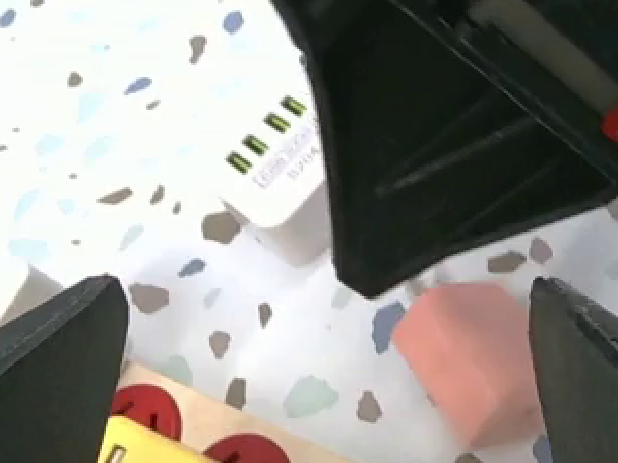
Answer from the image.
The distance from the camera to the spot at 94,411 is 13.5 centimetres.
The range from the camera to the spot at 33,200 is 38.4 centimetres.
From the viewpoint of this photo, the spot at 507,47 is 11.8 centimetres away.
The scene depth at the spot at 253,222 is 29.3 centimetres.
The estimated depth of the spot at 549,208 from the camera is 15.7 centimetres.
As the crow flies, the spot at 253,222 to the spot at 507,47 is 18.4 centimetres.
The depth of the spot at 214,74 is 38.1 centimetres.
